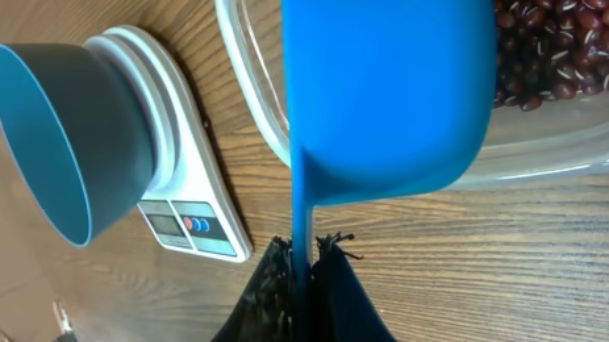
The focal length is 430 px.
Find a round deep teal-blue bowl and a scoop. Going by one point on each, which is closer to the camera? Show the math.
Round deep teal-blue bowl: pixel (73, 122), depth ≈ 27.5 cm
Scoop: pixel (388, 20), depth ≈ 9.0 cm
Depths: 9.0 < 27.5
Closer: scoop
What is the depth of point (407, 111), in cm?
9.0
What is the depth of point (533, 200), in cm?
19.6
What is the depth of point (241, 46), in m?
0.18
